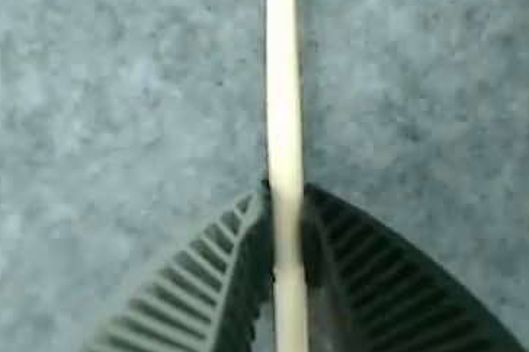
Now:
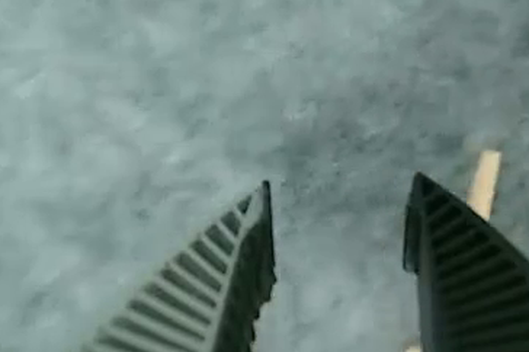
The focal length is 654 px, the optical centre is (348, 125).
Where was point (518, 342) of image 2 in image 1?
on the gripper
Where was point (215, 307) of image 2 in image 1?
on the gripper
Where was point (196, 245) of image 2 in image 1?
on the gripper
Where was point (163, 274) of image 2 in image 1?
on the gripper
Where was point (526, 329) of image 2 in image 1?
on the gripper
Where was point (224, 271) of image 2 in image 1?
on the gripper
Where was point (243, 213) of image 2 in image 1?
on the gripper
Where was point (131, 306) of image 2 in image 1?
on the gripper
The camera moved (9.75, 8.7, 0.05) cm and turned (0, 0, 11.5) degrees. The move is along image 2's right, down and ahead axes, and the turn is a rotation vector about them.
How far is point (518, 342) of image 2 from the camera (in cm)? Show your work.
In image 1: it moves with the camera, so can't triangulate
Estimated depth ≈ 8.7 cm
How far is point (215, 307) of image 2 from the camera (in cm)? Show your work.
In image 1: it moves with the camera, so can't triangulate
Estimated depth ≈ 9.5 cm
